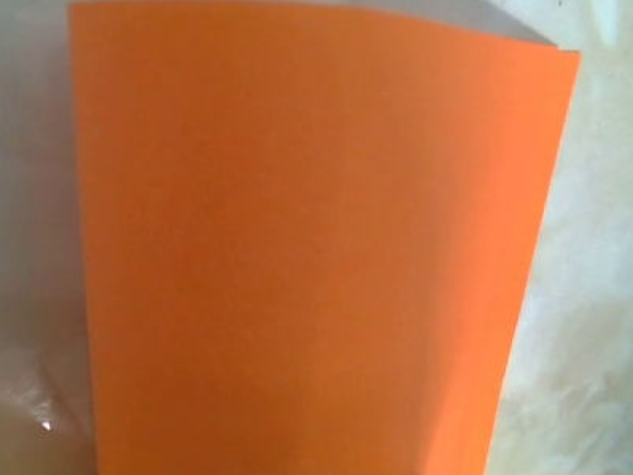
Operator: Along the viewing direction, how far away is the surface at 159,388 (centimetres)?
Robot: 7.9
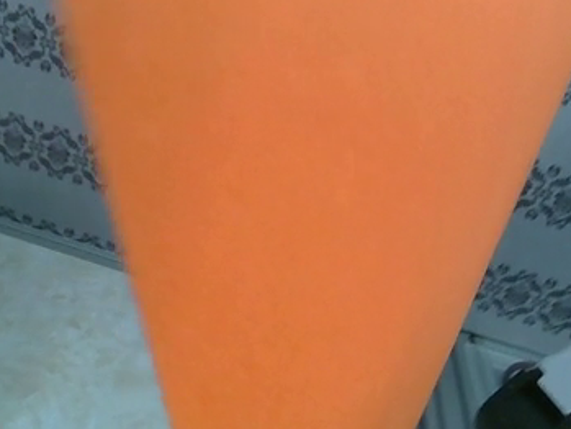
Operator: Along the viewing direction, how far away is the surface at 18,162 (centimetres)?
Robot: 80.6
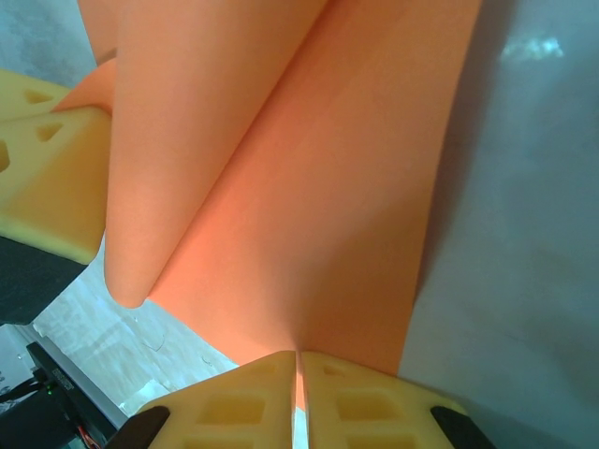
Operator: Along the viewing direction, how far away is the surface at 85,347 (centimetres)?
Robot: 26.3
